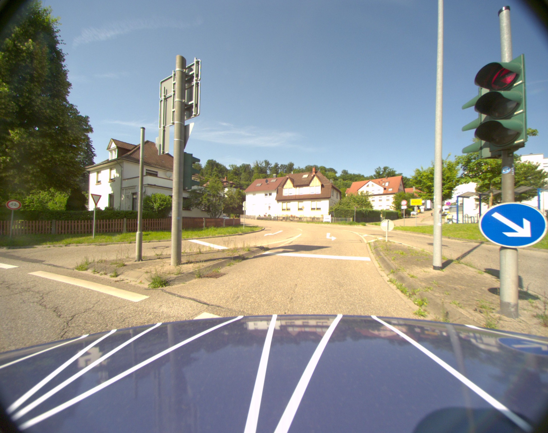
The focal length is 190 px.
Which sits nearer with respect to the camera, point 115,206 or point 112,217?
point 112,217

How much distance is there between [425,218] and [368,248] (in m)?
55.7

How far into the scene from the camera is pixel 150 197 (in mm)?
15998

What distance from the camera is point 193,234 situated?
15423 millimetres

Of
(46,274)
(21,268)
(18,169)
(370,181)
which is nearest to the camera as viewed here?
(46,274)

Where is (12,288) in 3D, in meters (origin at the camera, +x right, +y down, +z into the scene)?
(-6.51, 1.72, 4.77)

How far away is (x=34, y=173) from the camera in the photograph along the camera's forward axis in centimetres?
1132

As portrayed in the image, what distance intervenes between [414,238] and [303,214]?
25942mm

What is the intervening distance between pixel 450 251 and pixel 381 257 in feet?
15.7

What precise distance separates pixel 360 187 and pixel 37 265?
7456 cm

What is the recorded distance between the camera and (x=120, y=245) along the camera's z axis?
11.5 m

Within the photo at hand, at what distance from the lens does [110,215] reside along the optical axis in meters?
13.6

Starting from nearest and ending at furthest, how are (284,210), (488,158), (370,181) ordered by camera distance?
(488,158), (284,210), (370,181)

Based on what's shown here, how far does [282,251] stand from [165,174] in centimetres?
2221

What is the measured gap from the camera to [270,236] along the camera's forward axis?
15.8 m

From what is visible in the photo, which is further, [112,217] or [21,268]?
[112,217]

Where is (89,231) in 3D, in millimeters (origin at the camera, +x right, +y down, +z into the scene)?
(-12603, 857, 13037)

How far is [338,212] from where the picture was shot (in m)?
34.4

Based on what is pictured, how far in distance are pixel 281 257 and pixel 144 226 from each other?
12.2 m

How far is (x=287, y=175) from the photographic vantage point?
47089 millimetres

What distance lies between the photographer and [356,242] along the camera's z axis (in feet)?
40.5

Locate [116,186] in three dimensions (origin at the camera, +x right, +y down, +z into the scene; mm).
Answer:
(-17613, -3549, 21417)
